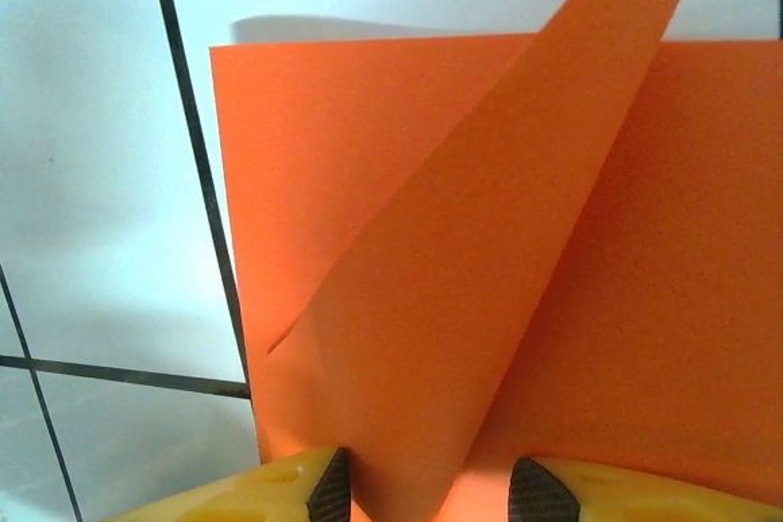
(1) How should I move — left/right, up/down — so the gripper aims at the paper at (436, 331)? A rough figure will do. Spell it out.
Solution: left: zero centimetres, up: three centimetres
